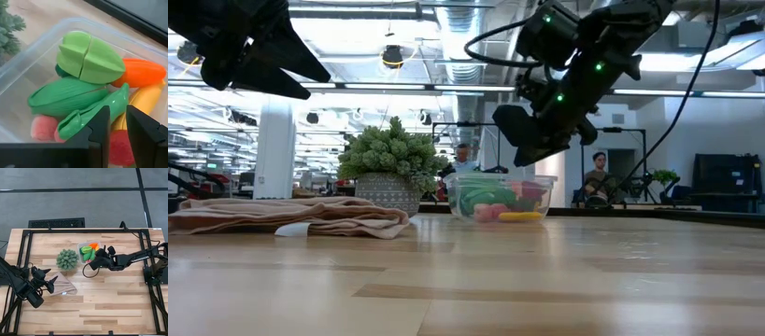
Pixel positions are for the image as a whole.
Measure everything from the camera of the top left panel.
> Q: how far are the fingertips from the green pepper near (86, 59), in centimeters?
7.0 cm
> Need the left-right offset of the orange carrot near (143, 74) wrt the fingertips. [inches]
right 1.4 in
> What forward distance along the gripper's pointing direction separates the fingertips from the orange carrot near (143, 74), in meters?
0.074 m
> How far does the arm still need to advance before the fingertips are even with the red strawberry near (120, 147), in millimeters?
14 mm
